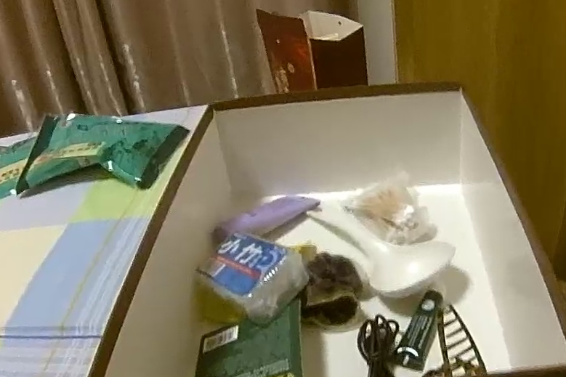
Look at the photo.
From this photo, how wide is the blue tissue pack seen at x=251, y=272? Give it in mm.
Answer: 56 millimetres
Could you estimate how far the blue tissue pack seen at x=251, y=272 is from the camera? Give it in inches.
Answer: 15.5 inches
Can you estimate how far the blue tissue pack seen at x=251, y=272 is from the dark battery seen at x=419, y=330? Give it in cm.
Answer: 13.0 centimetres
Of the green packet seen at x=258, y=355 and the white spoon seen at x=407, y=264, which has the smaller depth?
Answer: The green packet
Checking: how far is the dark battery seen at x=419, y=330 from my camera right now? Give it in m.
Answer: 0.391 metres
